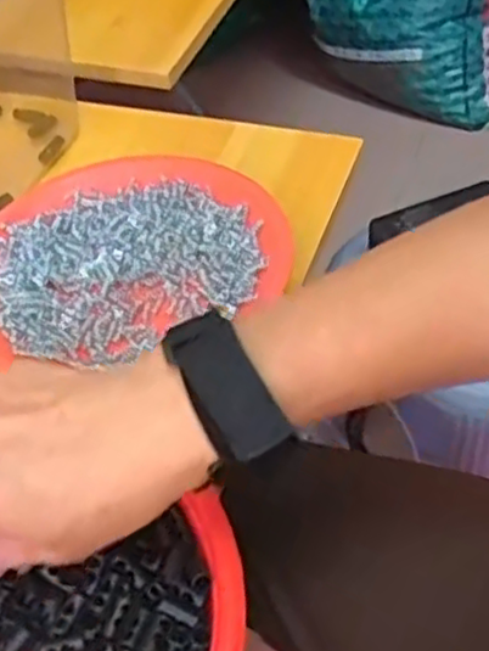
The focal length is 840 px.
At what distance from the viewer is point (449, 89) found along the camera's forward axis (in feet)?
4.54

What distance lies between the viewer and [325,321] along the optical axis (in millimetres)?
294

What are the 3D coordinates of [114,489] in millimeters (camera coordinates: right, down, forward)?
(-46, 58, 295)

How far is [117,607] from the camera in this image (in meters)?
0.35

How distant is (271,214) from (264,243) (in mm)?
21

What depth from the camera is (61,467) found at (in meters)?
0.29

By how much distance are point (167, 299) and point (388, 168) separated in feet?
3.86

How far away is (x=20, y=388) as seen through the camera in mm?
325

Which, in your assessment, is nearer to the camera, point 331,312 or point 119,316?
point 331,312

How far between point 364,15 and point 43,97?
2.815 ft

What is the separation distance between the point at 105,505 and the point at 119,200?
0.958ft

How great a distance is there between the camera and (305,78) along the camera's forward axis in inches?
61.61

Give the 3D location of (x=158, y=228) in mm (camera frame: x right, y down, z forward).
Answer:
(-54, -61, 529)

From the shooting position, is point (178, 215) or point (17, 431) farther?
point (178, 215)

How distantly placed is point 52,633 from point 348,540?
0.715 feet

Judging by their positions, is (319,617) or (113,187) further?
(113,187)

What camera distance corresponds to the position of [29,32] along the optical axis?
0.75m

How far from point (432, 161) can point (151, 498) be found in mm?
1359

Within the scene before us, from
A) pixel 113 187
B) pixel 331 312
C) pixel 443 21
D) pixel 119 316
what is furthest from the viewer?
pixel 443 21

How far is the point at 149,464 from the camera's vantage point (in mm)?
293

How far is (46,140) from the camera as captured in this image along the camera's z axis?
0.62 meters

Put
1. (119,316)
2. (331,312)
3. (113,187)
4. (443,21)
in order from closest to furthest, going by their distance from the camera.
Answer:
(331,312), (119,316), (113,187), (443,21)

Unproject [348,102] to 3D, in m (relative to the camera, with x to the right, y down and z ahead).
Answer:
(0.191, -0.408, 1.547)
